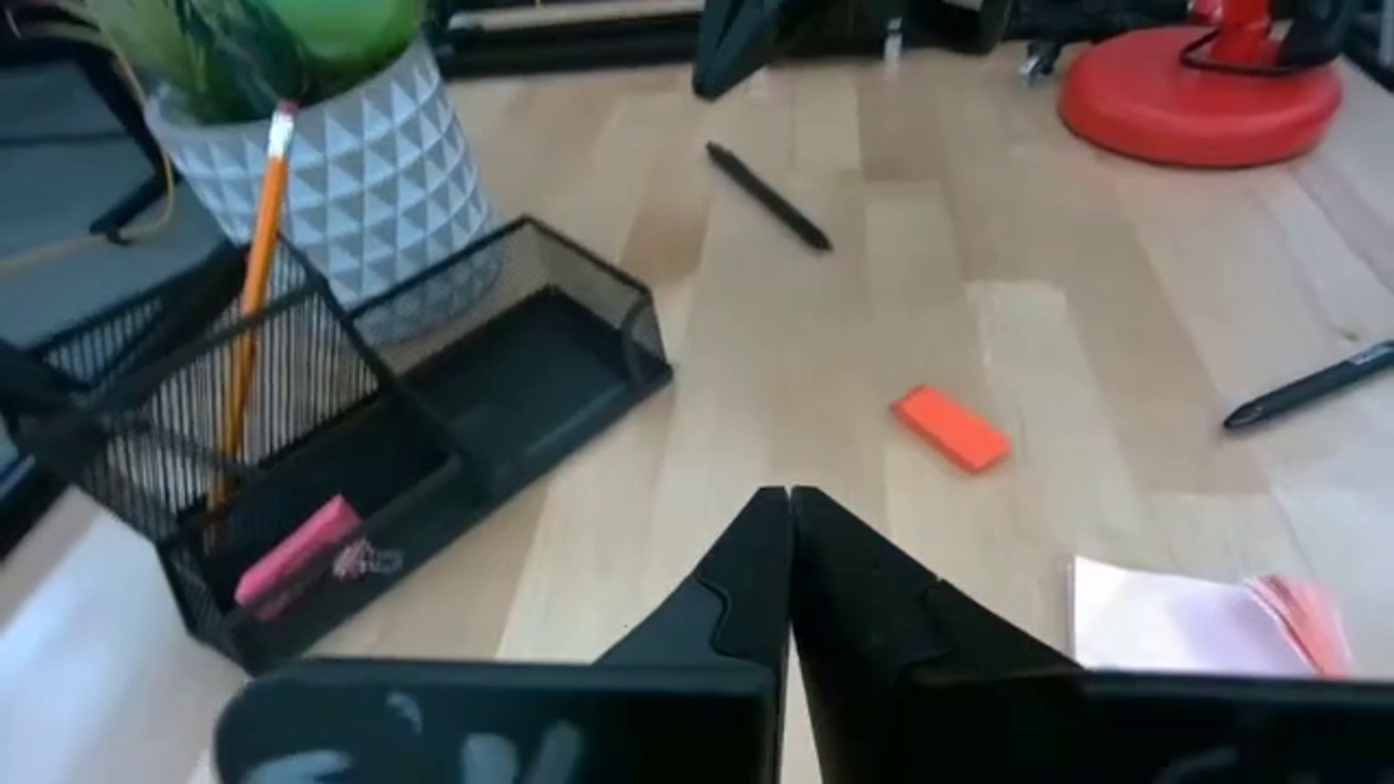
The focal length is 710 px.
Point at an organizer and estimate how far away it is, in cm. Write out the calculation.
Position in the image: (458, 436)
Endpoints: (156, 548), (573, 244)
Size in the image = sqrt((573 - 156)^2 + (548 - 244)^2) = 516 px
Physical size ≈ 20.7 cm
Depth = focal length * physical size / size in the image = 710 * 20.7 / 516 = 28.5 cm
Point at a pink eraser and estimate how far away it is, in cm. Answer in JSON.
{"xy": [332, 523], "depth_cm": 28.1}
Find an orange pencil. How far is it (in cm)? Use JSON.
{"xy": [284, 120], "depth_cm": 26.6}
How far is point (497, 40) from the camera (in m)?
0.646
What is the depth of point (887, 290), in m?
0.366
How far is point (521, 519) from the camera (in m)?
0.292
